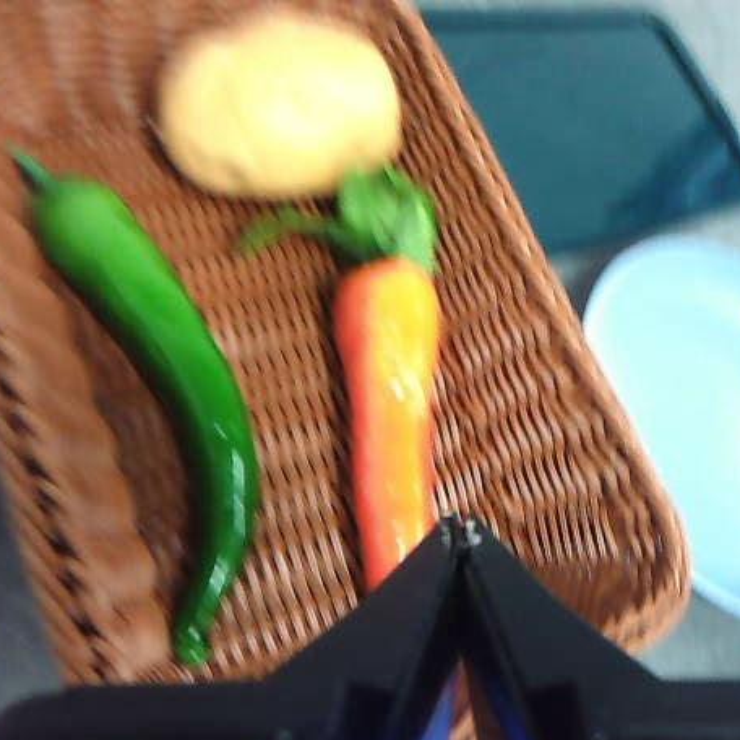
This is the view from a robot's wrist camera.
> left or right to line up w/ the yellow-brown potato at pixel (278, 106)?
left
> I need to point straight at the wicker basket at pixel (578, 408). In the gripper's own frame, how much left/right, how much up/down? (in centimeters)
right 4.5 / down 3.5
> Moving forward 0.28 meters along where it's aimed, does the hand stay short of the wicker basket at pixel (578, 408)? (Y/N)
N.
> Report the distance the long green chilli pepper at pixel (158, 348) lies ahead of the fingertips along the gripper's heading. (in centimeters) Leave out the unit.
12.1
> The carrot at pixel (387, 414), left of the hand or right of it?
left
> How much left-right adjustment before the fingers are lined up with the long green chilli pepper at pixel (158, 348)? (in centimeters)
left 9.7
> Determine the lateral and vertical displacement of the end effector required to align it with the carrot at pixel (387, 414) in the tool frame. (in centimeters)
left 2.7 / down 3.0
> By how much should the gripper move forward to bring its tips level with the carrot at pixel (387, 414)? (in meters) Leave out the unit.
0.140
